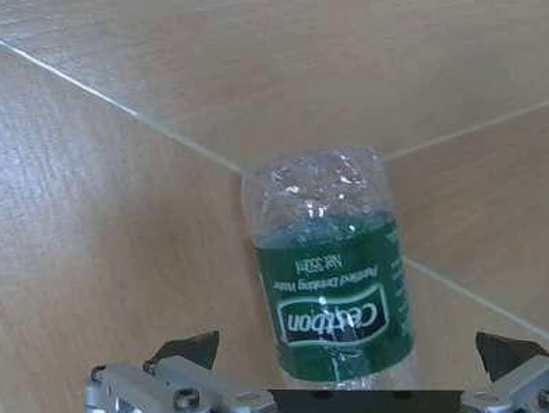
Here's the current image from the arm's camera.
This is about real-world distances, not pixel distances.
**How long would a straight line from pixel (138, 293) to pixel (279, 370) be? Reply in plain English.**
They're about 2.9 inches apart.

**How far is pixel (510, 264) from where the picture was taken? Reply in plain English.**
Roughly 11.8 inches.

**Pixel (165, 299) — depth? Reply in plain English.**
Pixel (165, 299) sits about 9.4 inches away.

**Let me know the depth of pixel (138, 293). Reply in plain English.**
9.2 inches from the camera.

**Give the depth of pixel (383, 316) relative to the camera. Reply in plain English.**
It's 8.0 inches away.

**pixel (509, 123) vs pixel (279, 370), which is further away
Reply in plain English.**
Pixel (509, 123) is farther.

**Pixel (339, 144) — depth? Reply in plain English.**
Roughly 10.4 inches.

